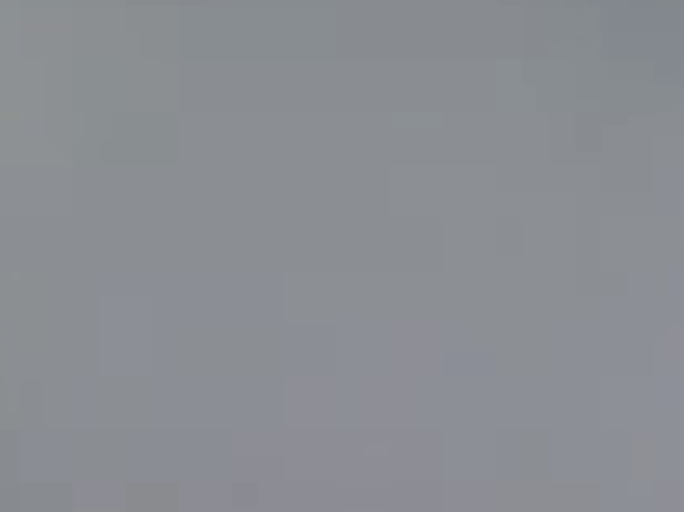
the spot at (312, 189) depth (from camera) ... 27.0 cm.
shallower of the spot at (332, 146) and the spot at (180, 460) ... The spot at (180, 460).
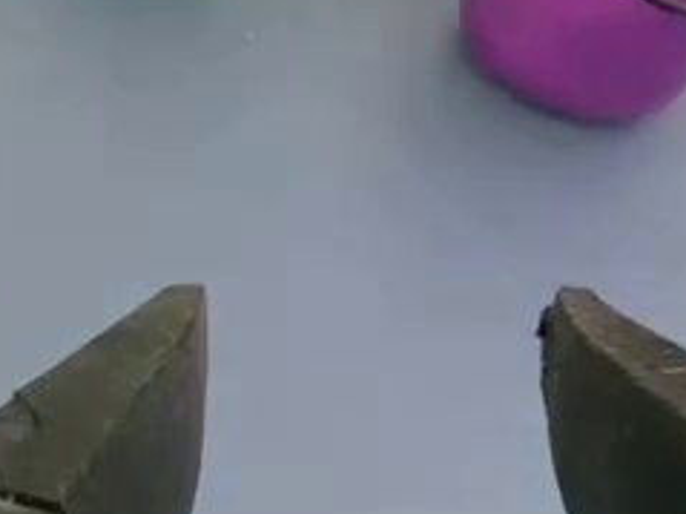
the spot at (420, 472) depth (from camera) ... 30.7 cm.
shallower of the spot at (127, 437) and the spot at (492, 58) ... The spot at (127, 437).
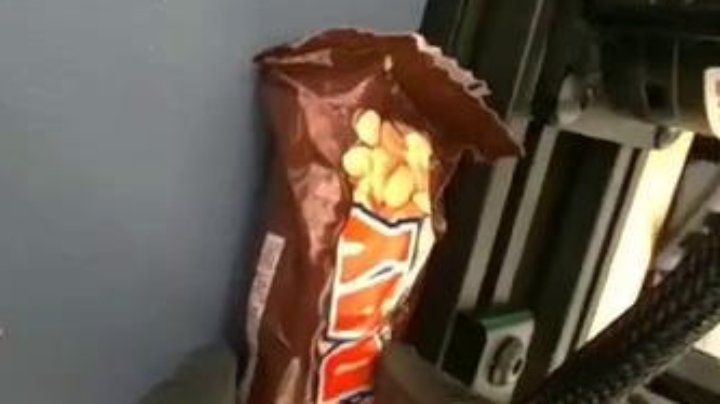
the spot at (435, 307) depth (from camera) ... 12.1 cm.
